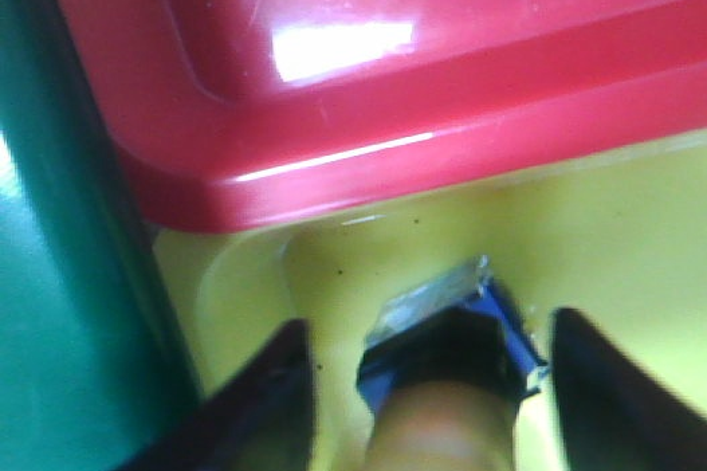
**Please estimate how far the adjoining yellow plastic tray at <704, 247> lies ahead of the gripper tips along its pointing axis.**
6.2 cm in the pointing direction.

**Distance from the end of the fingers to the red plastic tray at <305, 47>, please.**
8.9 cm from the fingertips.

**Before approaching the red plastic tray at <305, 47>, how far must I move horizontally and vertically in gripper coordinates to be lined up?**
It's 3.3 cm left and 4.5 cm up in the gripper's frame.

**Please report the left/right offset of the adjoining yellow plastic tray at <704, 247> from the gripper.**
7.1 cm right.

